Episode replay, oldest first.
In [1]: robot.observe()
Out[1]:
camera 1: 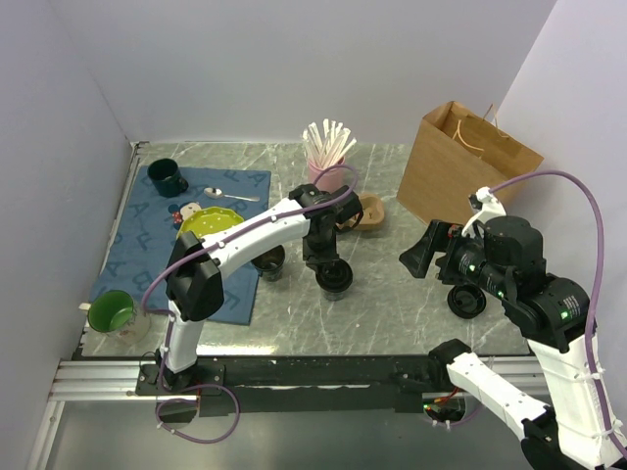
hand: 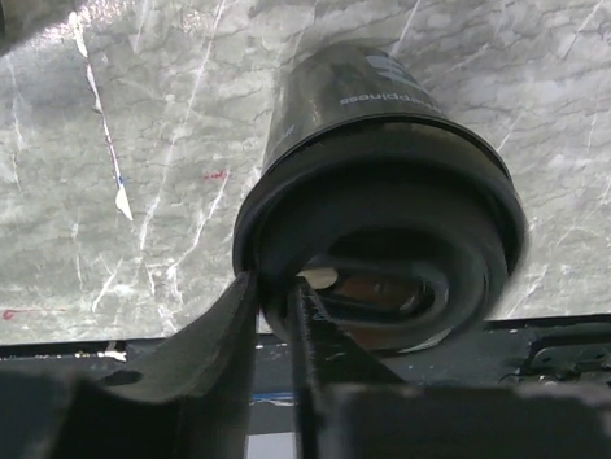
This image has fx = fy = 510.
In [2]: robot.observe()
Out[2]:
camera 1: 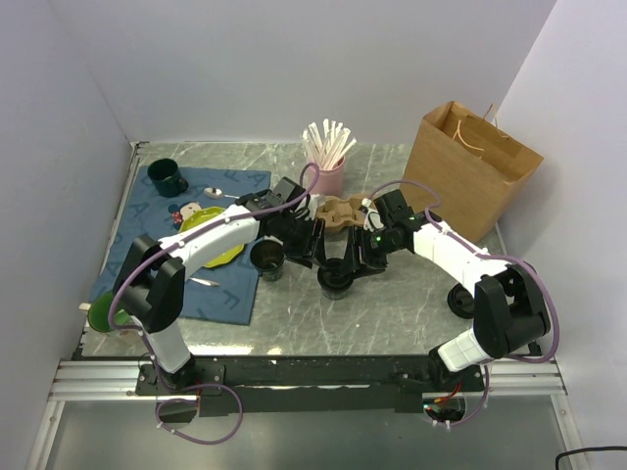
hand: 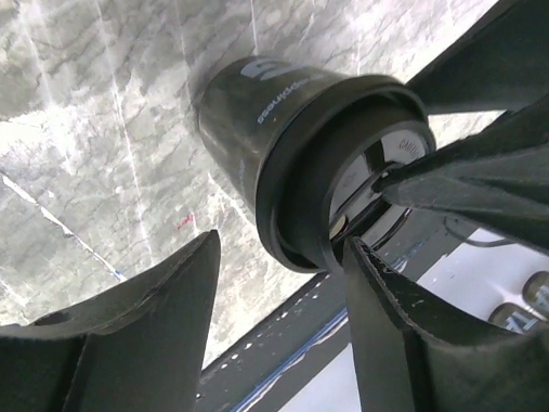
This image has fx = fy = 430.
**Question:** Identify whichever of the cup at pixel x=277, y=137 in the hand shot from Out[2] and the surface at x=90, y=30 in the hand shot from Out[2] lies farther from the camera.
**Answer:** The surface at x=90, y=30 in the hand shot from Out[2].

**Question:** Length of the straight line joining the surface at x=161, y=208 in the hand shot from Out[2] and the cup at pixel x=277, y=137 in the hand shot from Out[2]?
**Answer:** 0.118 m.

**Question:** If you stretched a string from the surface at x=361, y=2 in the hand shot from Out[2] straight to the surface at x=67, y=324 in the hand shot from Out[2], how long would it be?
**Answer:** 0.243 m.

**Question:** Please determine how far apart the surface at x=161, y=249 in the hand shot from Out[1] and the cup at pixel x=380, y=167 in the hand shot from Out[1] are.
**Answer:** 0.193 m.

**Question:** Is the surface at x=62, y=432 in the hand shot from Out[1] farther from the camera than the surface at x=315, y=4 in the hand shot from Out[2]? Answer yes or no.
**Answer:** No.

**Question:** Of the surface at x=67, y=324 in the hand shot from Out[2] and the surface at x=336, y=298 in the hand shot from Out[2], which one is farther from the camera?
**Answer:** The surface at x=336, y=298 in the hand shot from Out[2].

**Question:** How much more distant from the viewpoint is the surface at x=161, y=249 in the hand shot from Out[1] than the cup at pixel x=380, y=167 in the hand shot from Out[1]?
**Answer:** 0.161 m.

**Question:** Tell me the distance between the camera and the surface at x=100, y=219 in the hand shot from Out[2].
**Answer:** 0.232 m.

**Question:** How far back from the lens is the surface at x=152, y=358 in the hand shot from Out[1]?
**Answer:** 0.085 m.

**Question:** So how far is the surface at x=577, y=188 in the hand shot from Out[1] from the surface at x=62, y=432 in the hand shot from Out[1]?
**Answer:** 0.299 m.

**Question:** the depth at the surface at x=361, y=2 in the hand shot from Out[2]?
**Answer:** 0.250 m.

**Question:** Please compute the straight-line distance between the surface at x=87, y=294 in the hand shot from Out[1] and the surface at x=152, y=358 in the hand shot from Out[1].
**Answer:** 0.251 m.

